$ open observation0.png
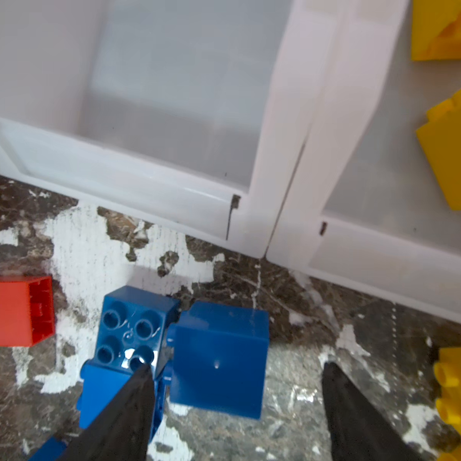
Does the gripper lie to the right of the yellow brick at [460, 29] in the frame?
no
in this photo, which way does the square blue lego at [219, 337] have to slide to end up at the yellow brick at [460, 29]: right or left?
right
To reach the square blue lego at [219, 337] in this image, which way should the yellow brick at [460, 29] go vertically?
down
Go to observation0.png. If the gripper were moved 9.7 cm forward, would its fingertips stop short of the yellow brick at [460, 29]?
no
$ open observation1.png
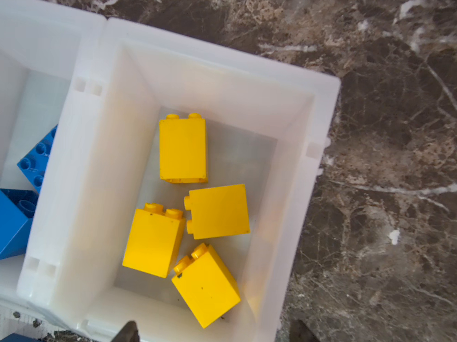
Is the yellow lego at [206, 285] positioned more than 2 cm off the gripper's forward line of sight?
yes
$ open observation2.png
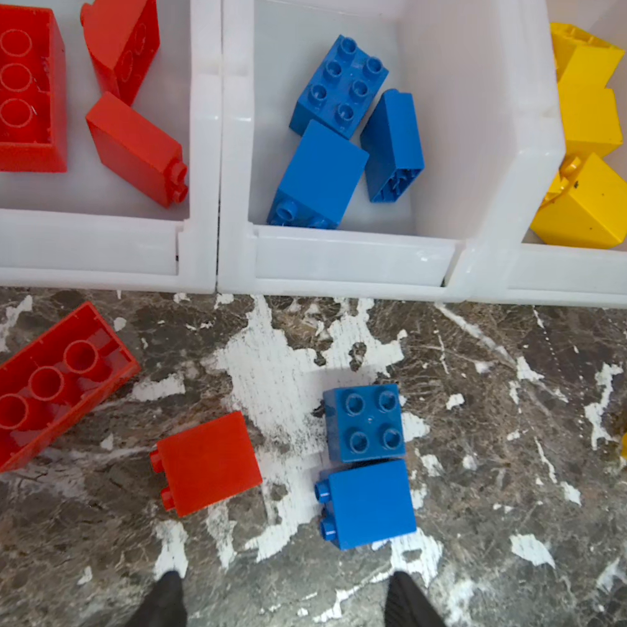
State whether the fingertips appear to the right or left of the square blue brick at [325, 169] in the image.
left
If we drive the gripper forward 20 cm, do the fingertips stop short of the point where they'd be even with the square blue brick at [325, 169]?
no
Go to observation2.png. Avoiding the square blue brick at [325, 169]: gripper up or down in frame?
down
